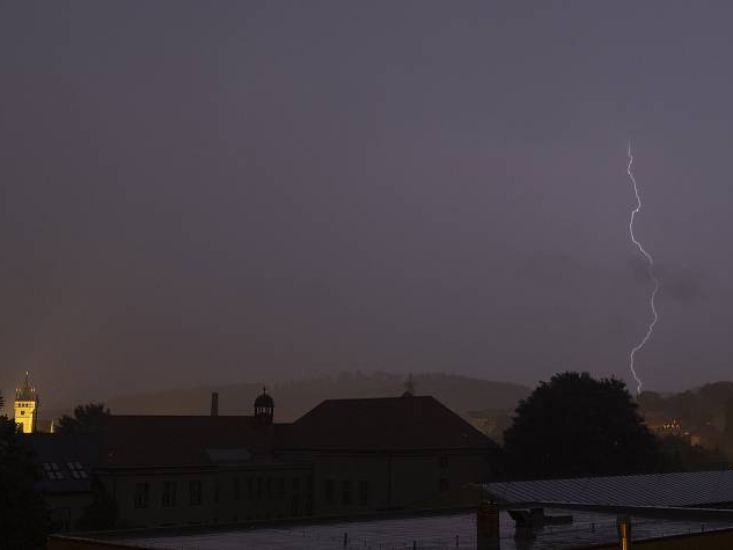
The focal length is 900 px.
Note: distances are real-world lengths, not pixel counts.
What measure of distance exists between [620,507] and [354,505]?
122 ft

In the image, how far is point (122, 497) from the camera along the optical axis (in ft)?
234

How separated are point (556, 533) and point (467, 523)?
4.85 metres

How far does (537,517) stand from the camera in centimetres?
3700

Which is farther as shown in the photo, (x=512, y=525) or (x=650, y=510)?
(x=650, y=510)

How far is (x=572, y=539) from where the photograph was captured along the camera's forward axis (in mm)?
32652

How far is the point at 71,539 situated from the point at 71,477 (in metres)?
45.5

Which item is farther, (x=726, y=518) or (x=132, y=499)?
(x=132, y=499)

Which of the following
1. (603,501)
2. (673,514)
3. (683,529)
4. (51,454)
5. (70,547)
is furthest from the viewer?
(51,454)

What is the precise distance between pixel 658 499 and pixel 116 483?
41.3 meters

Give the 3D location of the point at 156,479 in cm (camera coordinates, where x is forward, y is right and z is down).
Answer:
(7401, -1726, 1687)

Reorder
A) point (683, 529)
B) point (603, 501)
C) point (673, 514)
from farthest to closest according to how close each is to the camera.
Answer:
point (603, 501) > point (673, 514) > point (683, 529)

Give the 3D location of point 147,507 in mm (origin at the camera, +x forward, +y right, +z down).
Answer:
(72889, -17746, 18867)

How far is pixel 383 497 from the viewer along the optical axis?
77189 mm

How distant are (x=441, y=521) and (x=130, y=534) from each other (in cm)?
1383

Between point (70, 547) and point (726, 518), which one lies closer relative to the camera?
point (70, 547)

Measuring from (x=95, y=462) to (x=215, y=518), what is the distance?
37.5ft

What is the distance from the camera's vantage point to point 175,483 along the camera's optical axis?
75.3 meters

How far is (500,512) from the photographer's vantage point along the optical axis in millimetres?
45466

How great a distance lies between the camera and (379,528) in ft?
119

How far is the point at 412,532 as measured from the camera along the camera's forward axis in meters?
35.2

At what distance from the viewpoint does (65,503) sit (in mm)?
68892

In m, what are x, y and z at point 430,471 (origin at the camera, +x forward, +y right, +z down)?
(78.94, 5.60, 17.28)
